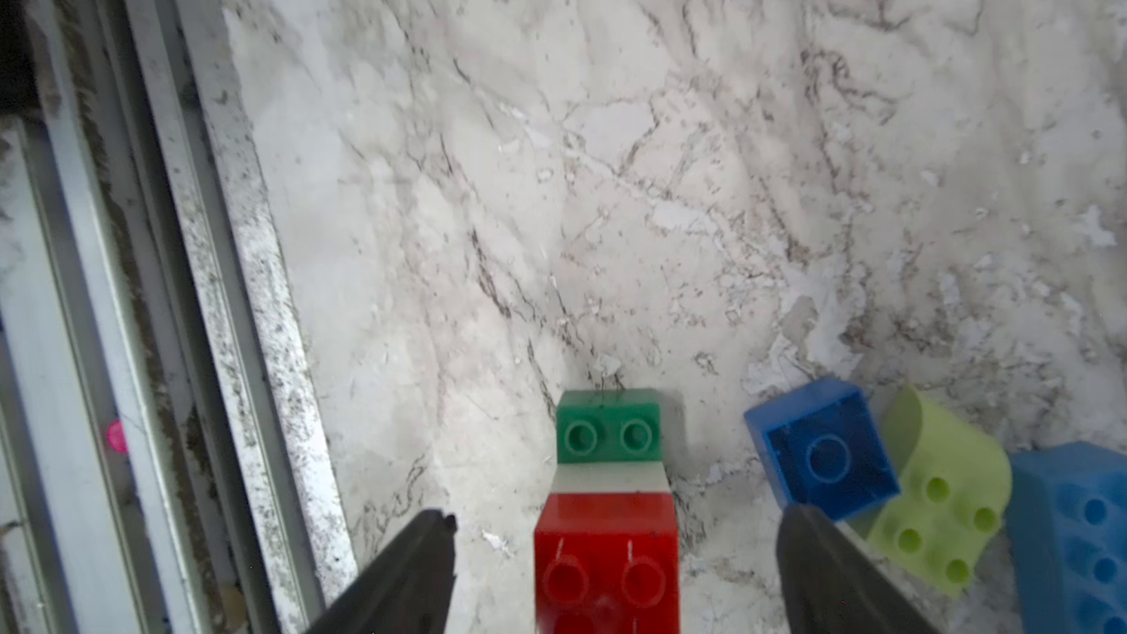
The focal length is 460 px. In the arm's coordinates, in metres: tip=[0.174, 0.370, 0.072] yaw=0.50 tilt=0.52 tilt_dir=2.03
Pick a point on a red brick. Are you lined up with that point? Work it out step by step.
Red brick: pixel (606, 588)
Spot straight below the gripper: (607, 532)
Error right in the image ≈ 0.001 m
Error up in the image ≈ -0.011 m
Image right, in the arm's axes = (cos(yaw), sin(yaw)) = (cos(0.50), sin(0.50)) = (0.878, 0.479)
Image up, in the arm's axes = (-sin(yaw), cos(yaw)) = (-0.479, 0.878)
Move = error right · image right + error up · image up = 0.001 · (0.878, 0.479) + (-0.011) · (-0.479, 0.878) = (0.006, -0.009) m
New position = tip + move = (0.174, 0.370) + (0.006, -0.009) = (0.180, 0.361) m
Distance to move = √(0.006² + (-0.009)²) = 0.011 m
Lined up (within 0.02 m)? 0.011 < 0.02, so yes
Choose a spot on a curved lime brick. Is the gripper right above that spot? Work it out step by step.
Curved lime brick: pixel (944, 495)
Spot straight below the gripper: (607, 532)
Error right in the image ≈ 0.100 m
Error up in the image ≈ -0.006 m, ignoring height (the point only appears above the landing spot because of the viewpoint)
Image right, in the arm's axes = (cos(yaw), sin(yaw)) = (cos(0.50), sin(0.50)) = (0.878, 0.479)
Image up, in the arm's axes = (-sin(yaw), cos(yaw)) = (-0.479, 0.878)
Move = error right · image right + error up · image up = 0.100 · (0.878, 0.479) + (-0.006) · (-0.479, 0.878) = (0.091, 0.043) m
New position = tip + move = (0.174, 0.370) + (0.091, 0.043) = (0.265, 0.413) m
Distance to move = √(0.091² + 0.043²) = 0.101 m
Lined up (within 0.02 m)? 0.101 ≥ 0.02, so no
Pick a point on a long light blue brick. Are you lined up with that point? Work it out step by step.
Long light blue brick: pixel (1099, 567)
Spot straight below the gripper: (607, 532)
Error right in the image ≈ 0.149 m
Error up in the image ≈ -0.026 m
Image right, in the arm's axes = (cos(yaw), sin(yaw)) = (cos(0.50), sin(0.50)) = (0.878, 0.479)
Image up, in the arm's axes = (-sin(yaw), cos(yaw)) = (-0.479, 0.878)
Move = error right · image right + error up · image up = 0.149 · (0.878, 0.479) + (-0.026) · (-0.479, 0.878) = (0.143, 0.049) m
New position = tip + move = (0.174, 0.370) + (0.143, 0.049) = (0.317, 0.419) m
Distance to move = √(0.143² + 0.049²) = 0.151 m
Lined up (within 0.02 m)? 0.151 ≥ 0.02, so no
